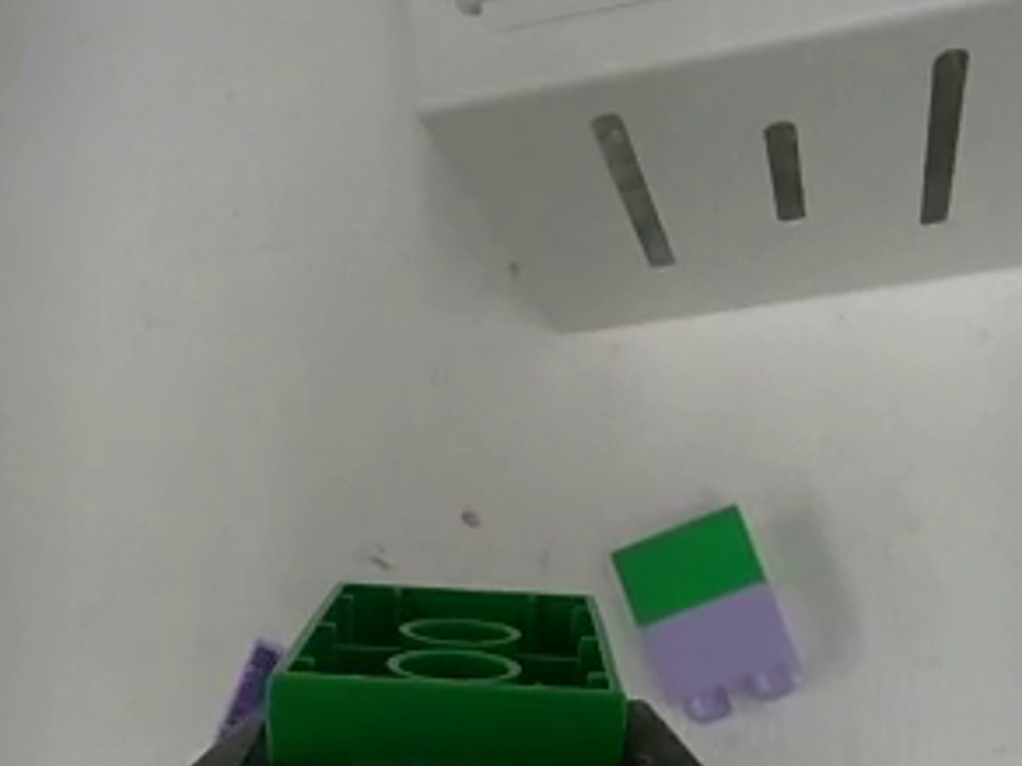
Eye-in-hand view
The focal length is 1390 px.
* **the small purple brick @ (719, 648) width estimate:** 2 cm
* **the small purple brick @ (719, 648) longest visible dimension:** 3 cm
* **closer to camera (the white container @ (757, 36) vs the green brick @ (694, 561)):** the white container
